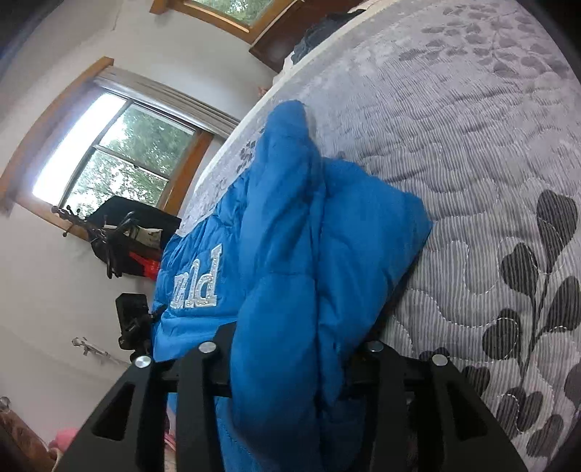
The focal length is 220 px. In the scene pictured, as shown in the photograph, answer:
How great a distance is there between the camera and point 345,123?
0.179m

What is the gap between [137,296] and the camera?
423 millimetres

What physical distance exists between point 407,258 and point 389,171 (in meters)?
0.064

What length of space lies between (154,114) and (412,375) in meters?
2.688

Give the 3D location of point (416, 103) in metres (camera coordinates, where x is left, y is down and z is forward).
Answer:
(-0.090, -0.104, 0.115)

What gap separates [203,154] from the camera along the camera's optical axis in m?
1.948

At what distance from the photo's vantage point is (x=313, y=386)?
68 mm

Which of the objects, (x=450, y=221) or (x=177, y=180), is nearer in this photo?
(x=450, y=221)

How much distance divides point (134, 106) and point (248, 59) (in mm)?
1513

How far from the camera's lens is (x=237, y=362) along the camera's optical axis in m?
0.068

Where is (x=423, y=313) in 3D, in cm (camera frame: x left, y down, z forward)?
(-5.8, 2.9, 8.1)

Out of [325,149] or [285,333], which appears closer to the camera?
[285,333]

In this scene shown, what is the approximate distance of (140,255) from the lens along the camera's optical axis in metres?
1.271

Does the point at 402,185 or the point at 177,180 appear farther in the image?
the point at 177,180

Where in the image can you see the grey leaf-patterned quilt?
(490,182)

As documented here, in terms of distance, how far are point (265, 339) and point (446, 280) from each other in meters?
0.077

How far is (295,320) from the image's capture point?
0.244 feet

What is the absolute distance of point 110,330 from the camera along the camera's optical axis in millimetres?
1170
